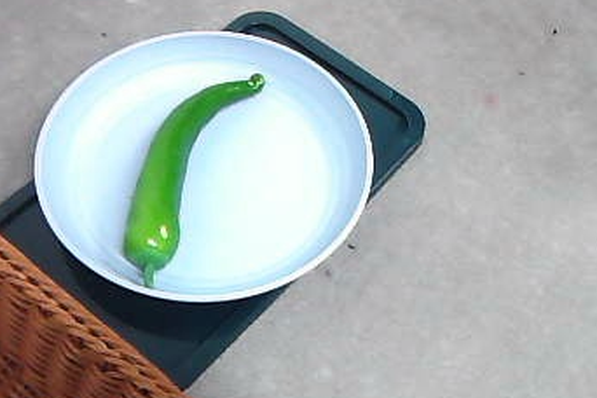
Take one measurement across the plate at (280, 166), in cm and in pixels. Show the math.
Actual size ≈ 20.2 cm
Edge pixels: (35, 166), (372, 166)
Size in pixels = 372 - 35 = 337 px
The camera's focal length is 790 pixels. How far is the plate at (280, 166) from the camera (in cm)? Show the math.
Depth = focal length × actual size / size in pixels = 790 × 20.2 / 337 = 47.4 cm
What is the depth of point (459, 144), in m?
0.548
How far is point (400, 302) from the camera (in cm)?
48.3
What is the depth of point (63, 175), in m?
0.485
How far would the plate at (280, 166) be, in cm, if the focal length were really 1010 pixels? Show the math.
Depth = focal length × actual size / size in pixels = 1010 × 20.2 / 337 = 60.5 cm
